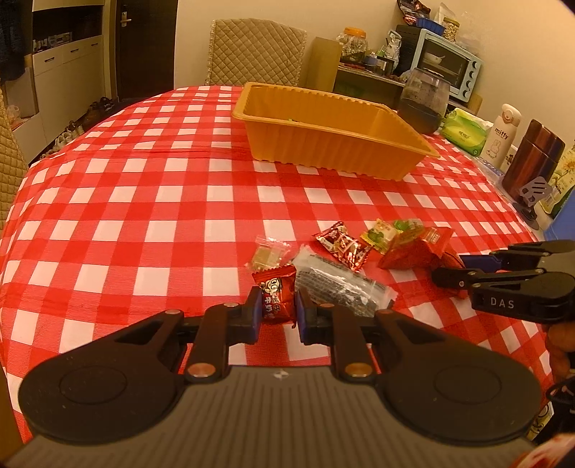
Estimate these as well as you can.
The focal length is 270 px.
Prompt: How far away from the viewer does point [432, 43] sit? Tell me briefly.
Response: The camera is 93.2 cm from point [432, 43].

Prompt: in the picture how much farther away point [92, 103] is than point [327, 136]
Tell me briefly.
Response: Around 178.3 cm, I think.

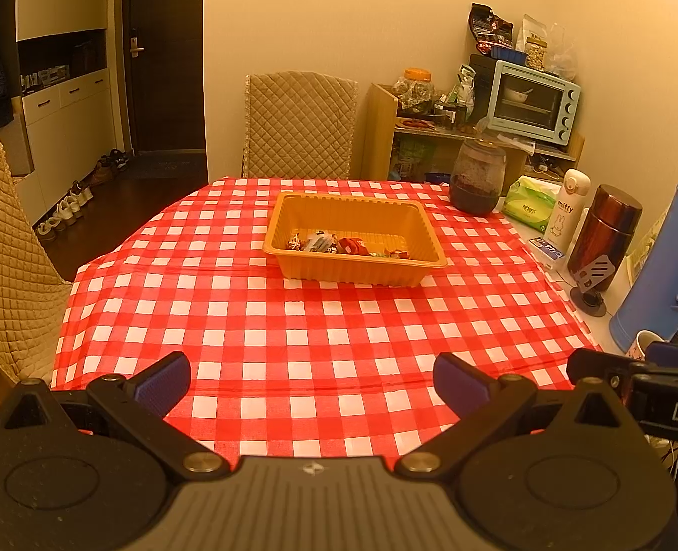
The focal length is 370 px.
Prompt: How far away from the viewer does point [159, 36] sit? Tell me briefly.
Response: The camera is 240.3 cm from point [159, 36].

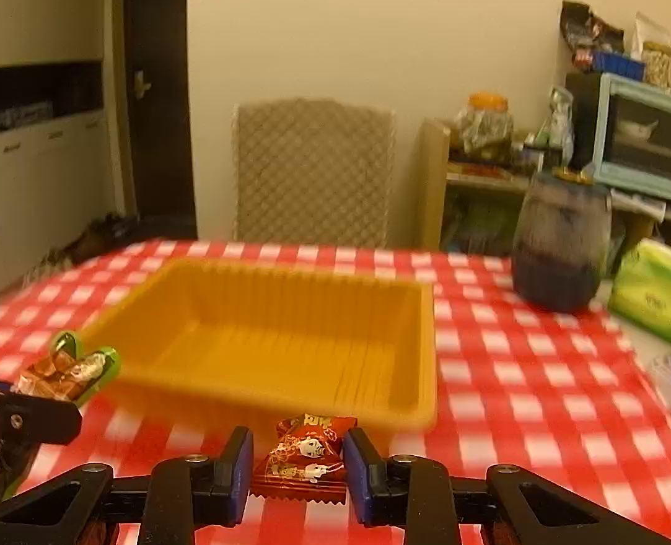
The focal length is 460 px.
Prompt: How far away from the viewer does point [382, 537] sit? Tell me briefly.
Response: The camera is 25.1 cm from point [382, 537].

